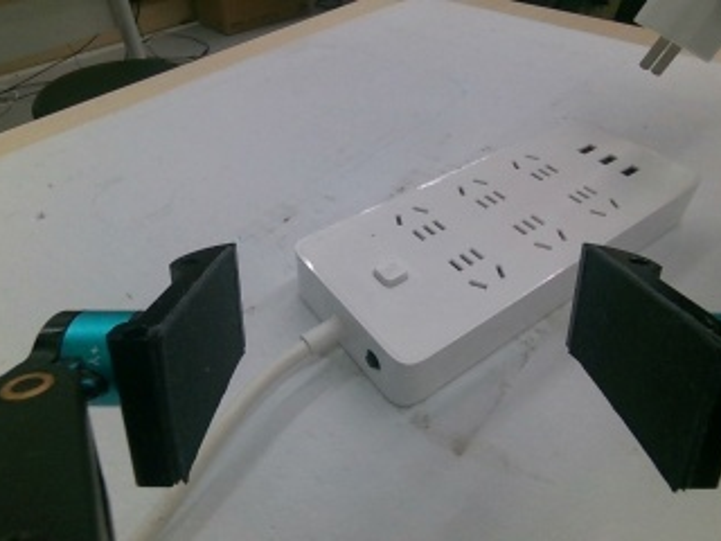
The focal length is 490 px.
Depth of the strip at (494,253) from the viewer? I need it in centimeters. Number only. 22.3
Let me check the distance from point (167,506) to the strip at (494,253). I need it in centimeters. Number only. 16.5
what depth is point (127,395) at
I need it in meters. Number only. 0.072
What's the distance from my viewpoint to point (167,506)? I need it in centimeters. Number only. 17.0
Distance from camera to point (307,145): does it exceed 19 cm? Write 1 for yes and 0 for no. 1
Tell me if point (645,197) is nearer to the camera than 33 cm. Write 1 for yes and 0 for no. 1
